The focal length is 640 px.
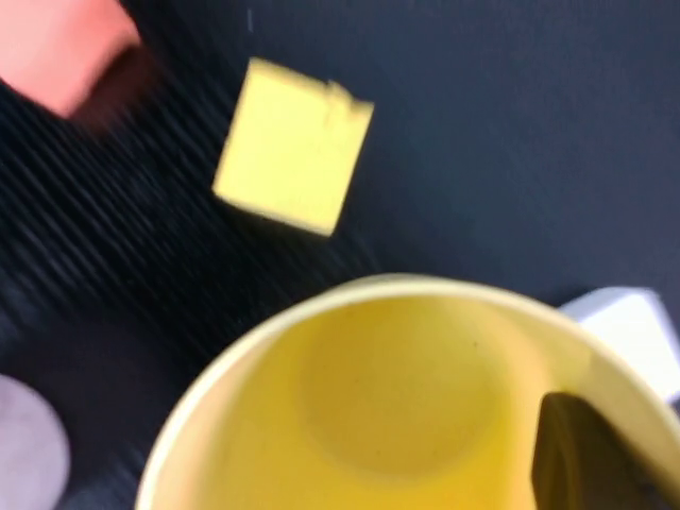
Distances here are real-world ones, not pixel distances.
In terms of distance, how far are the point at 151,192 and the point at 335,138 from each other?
0.062m

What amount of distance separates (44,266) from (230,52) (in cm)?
9.2

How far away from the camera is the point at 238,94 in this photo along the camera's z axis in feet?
0.687

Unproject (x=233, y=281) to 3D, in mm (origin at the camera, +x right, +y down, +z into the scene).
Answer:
(-32, 6, 211)

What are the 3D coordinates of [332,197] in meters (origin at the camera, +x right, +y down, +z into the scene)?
(0.000, -0.021, 0.208)

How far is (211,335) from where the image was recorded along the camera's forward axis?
21.1cm

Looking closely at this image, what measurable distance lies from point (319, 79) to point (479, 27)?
0.056 m

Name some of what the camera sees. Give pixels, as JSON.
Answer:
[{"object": "yellow cup", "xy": [372, 404]}]

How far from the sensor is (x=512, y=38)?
21.4cm

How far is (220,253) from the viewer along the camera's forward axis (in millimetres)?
210

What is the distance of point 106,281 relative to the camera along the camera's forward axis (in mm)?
210

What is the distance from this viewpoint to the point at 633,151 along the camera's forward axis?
215mm

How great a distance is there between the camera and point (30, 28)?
17.7 cm

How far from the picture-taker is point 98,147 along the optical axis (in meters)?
0.209
